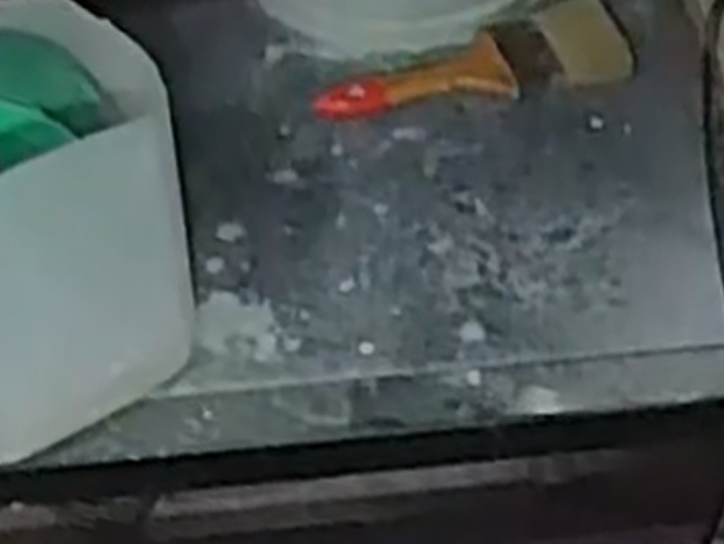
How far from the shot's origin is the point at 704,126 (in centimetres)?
94.4

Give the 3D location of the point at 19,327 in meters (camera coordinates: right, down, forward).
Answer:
(-0.160, 0.026, 0.751)

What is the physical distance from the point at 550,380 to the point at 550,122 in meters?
0.194

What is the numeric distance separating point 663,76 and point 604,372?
0.714 feet

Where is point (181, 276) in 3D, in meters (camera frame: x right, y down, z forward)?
(-0.088, 0.002, 0.779)

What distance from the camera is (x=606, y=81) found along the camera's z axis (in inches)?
38.56

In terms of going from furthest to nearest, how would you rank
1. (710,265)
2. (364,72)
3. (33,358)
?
(364,72)
(710,265)
(33,358)

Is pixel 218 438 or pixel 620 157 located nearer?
pixel 218 438

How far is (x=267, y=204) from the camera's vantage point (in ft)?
3.053

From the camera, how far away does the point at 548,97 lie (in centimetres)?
96.5

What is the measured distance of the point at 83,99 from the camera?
2.603 ft

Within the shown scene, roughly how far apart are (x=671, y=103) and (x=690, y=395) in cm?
20.6

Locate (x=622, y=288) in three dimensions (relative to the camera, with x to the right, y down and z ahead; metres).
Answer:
(0.145, 0.009, 0.890)

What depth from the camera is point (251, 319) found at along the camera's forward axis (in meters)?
0.873

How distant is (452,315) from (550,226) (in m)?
0.089

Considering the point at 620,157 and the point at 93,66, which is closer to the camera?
the point at 93,66

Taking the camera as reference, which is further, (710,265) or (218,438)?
(710,265)

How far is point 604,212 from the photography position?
3.035ft

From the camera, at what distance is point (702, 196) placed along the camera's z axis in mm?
931

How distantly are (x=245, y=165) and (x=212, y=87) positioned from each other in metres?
0.071

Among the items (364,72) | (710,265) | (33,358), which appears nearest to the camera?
(33,358)

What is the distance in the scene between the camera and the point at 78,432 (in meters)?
0.818
